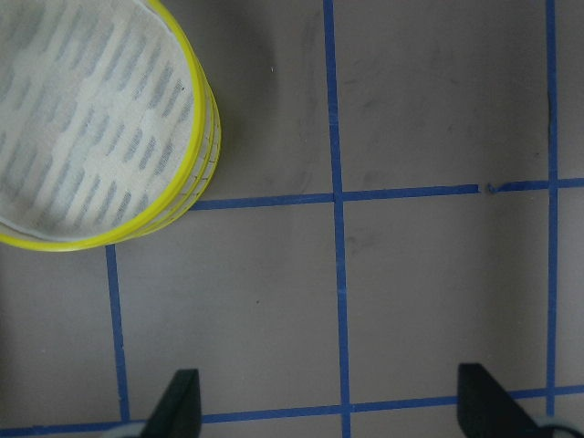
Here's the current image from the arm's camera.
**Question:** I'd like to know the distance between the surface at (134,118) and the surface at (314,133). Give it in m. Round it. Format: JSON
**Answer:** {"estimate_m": 0.18}

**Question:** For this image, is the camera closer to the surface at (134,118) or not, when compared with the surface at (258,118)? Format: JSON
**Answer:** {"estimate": true}

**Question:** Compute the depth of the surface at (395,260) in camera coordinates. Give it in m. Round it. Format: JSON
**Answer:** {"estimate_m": 0.46}

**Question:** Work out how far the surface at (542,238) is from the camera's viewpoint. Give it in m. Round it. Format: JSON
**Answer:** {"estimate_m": 0.47}

